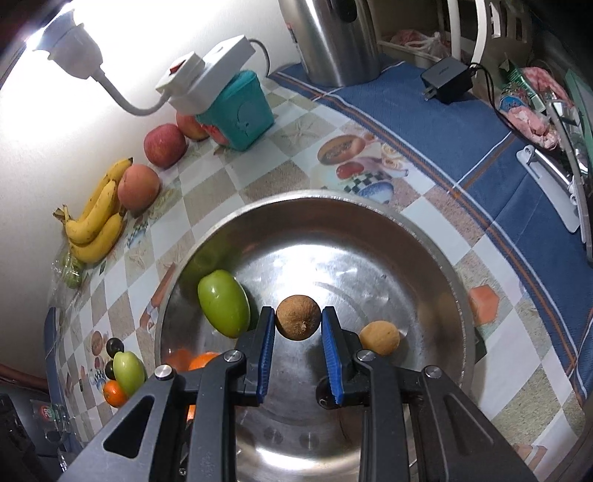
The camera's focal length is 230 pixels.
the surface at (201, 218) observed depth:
23.4 centimetres
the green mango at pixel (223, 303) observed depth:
15.3 centimetres
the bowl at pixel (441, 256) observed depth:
11.6 centimetres
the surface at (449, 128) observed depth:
18.1 centimetres
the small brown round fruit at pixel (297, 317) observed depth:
11.2 centimetres
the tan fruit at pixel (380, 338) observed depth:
12.3 centimetres
